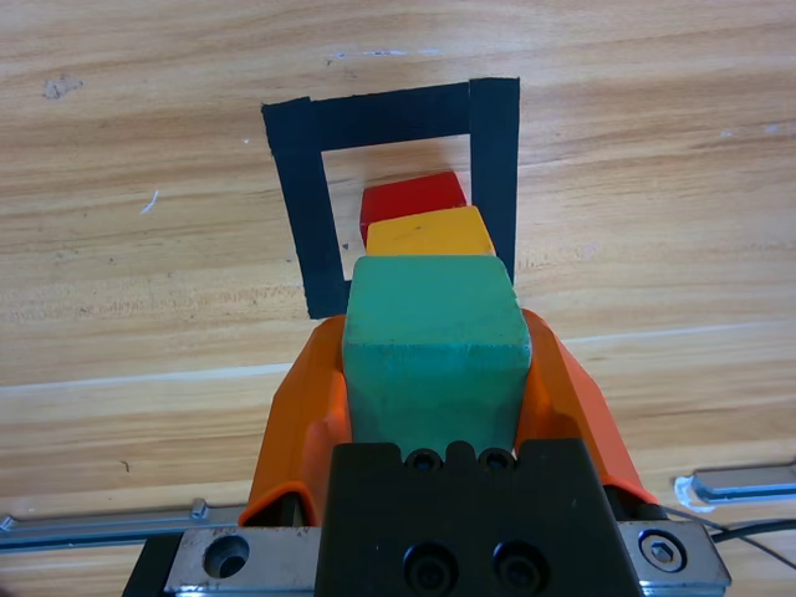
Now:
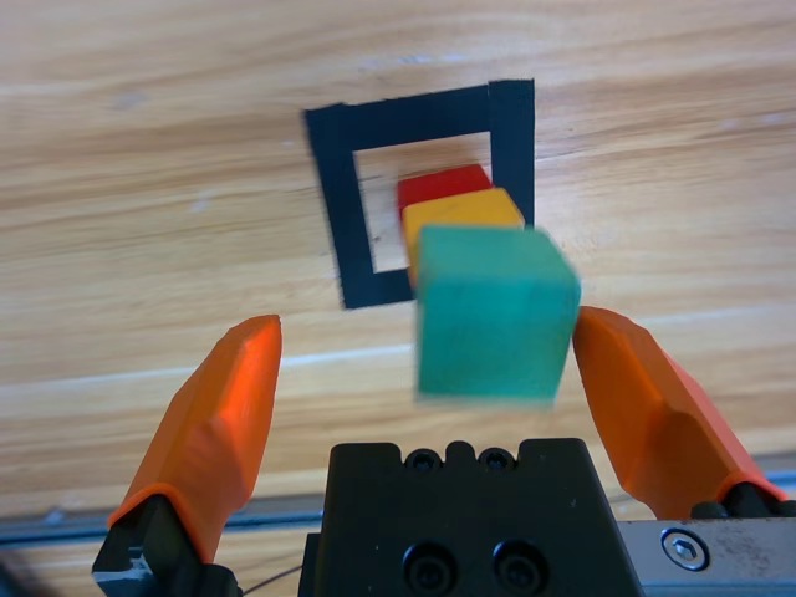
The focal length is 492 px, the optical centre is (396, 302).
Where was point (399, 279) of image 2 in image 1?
hidden
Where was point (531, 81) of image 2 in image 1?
[517, 80]
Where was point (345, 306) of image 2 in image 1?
[309, 316]
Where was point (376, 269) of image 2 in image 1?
[344, 277]
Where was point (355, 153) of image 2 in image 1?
[323, 153]
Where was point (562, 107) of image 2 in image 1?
[550, 110]
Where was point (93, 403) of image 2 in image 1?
[42, 410]
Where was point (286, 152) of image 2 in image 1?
[245, 150]
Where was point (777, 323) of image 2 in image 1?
[763, 340]
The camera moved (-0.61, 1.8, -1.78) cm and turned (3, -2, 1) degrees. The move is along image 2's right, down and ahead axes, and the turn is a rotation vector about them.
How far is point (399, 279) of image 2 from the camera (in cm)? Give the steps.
Match in image 1: hidden, so can't triangulate
Depth by eye ≈ 25.8 cm
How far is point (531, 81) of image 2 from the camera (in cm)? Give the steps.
Match in image 1: (517, 80)
Lens distortion: small
Corrected for the turn = (517, 80) rotated by (-3, 2, -1) degrees = (529, 106)
Disparity in y = 106 − 81 = 25 px
Pixels from centre = 106 − 302 = -196 px
Depth = (focal length × move down − pixels from centre × move ahead) / disparity = (492 × 1.8 − (-196) × (-1.78)) / 25 = (885.6 − 348.88) / 25 = 536.72 / 25 = 21.5 cm
